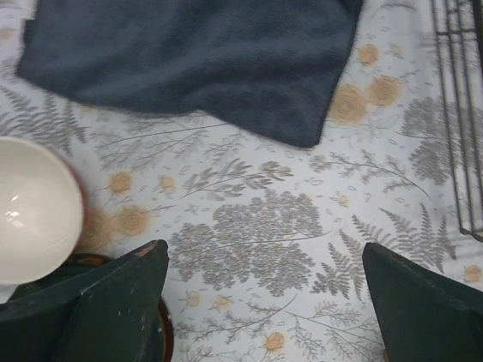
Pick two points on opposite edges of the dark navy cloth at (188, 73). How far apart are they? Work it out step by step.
Actual span ≈ 29.9 cm
Edge pixels: (18, 73), (340, 73)
Span in pixels = 340 - 18 = 322 px
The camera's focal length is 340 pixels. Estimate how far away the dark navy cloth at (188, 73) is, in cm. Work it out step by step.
Distance from the camera = focal length * actual span / span in pixels = 340 * 29.9 / 322 = 31.6 cm
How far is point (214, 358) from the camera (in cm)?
34.2
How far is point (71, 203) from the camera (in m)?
0.311
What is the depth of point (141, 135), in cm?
32.5
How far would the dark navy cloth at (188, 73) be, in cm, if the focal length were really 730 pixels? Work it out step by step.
Distance from the camera = focal length * actual span / span in pixels = 730 * 29.9 / 322 = 67.8 cm
